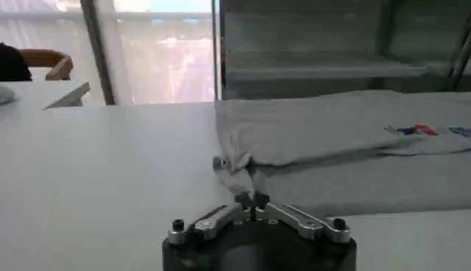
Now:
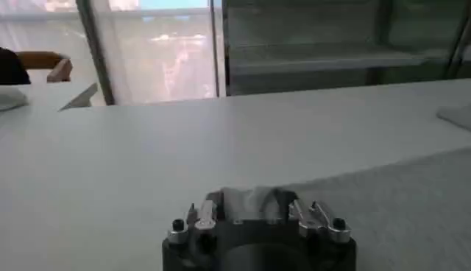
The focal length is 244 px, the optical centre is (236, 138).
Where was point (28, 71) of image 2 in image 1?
[30, 68]
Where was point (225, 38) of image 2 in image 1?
[222, 43]
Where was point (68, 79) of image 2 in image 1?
[68, 78]
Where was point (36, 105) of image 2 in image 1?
[23, 103]
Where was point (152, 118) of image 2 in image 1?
[135, 120]
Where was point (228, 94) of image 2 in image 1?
[224, 98]
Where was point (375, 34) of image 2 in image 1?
[377, 45]
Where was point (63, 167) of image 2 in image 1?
[33, 167]
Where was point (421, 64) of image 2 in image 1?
[421, 76]
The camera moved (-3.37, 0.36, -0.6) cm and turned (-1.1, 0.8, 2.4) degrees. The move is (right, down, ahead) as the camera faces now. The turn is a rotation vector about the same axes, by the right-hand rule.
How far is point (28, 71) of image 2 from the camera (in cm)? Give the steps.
Same point in image 1: (30, 68)
Lens distortion: small
Without the rotation = (30, 68) rotated by (1.1, -0.8, -2.4) degrees = (20, 71)
Shift in x = 20 − 28 = -8 px, too small to triangulate
Depth by eye ≈ 134.4 cm
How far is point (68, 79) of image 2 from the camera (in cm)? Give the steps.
Same point in image 1: (68, 78)
Lens distortion: small
Without the rotation = (68, 78) rotated by (1.1, -0.8, -2.4) degrees = (60, 80)
Shift in x = 60 − 68 = -8 px, too small to triangulate
Depth by eye ≈ 115.5 cm
